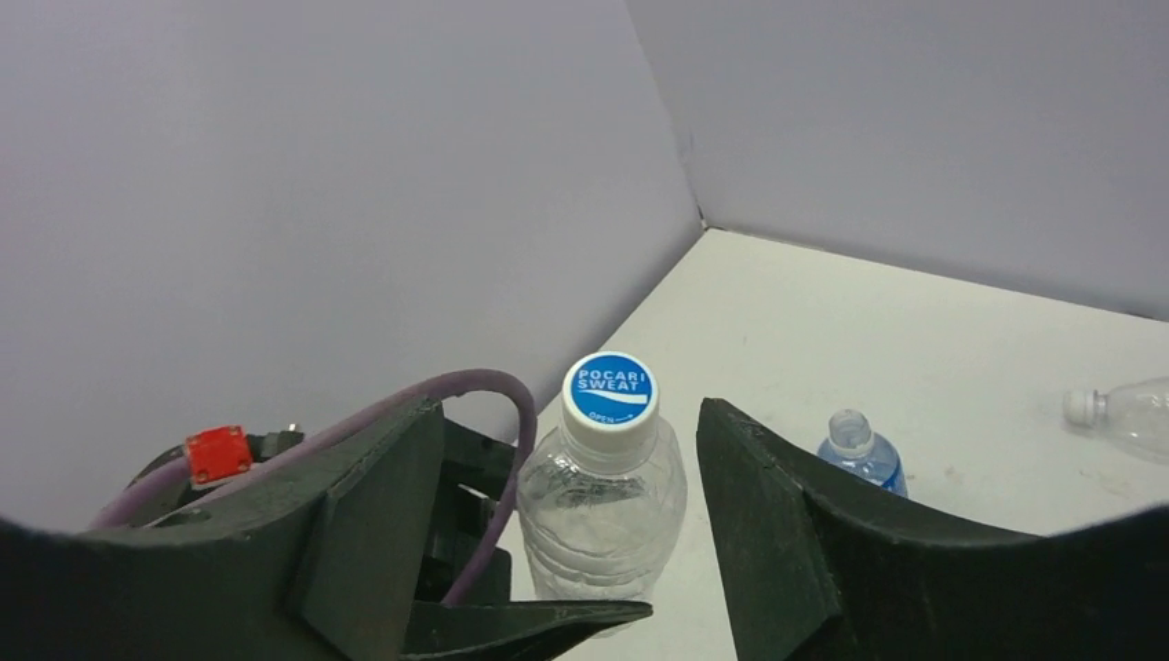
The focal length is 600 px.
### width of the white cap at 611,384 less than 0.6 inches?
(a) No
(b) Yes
a

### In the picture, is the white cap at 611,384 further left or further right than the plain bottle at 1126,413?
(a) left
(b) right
a

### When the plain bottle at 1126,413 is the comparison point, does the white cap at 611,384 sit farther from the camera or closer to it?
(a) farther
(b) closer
b

